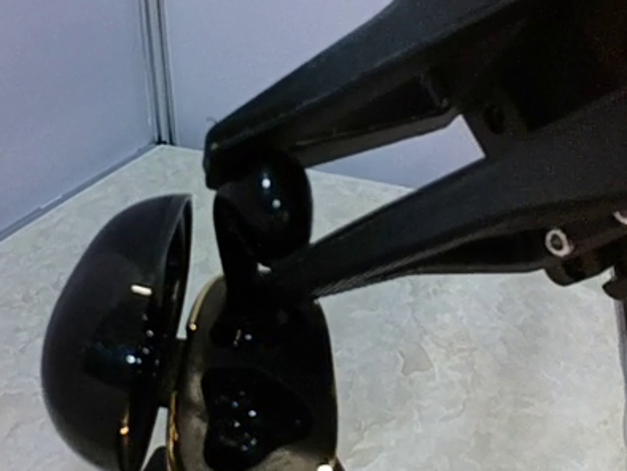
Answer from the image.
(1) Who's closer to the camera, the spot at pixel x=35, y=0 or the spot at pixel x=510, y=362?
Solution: spot at pixel x=510, y=362
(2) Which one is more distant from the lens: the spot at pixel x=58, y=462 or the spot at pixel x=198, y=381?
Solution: spot at pixel x=58, y=462
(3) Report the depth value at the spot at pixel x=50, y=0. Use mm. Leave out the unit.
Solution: 628
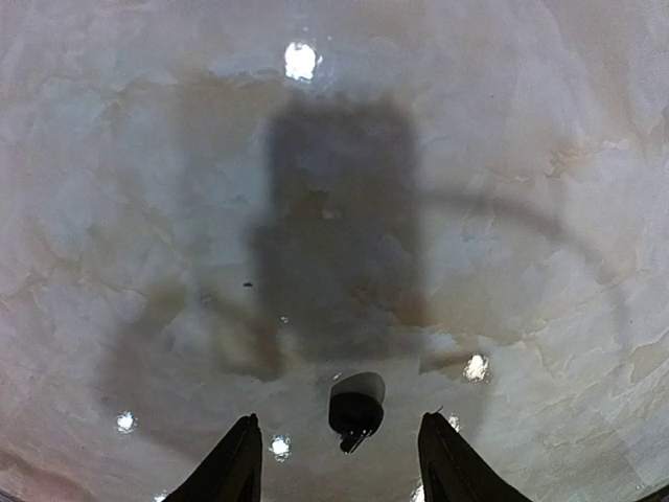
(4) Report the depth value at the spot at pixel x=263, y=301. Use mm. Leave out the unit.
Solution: 99
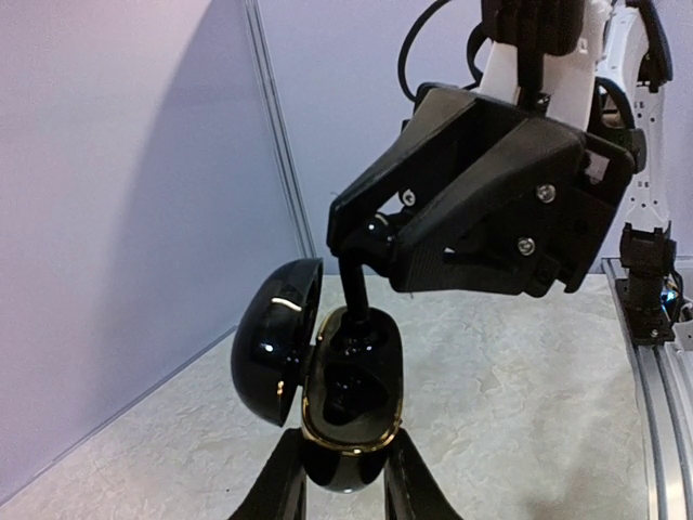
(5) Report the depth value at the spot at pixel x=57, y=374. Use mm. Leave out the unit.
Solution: 442
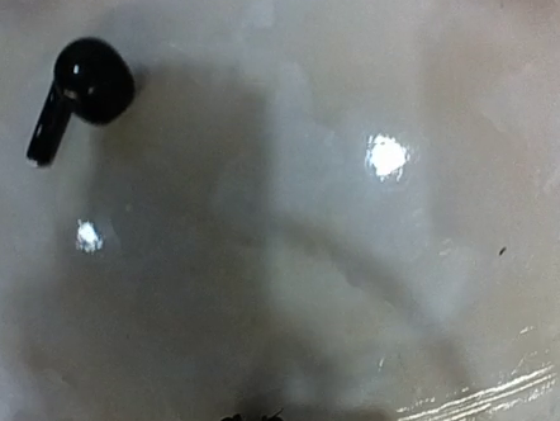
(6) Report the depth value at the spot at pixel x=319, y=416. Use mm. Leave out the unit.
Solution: 94
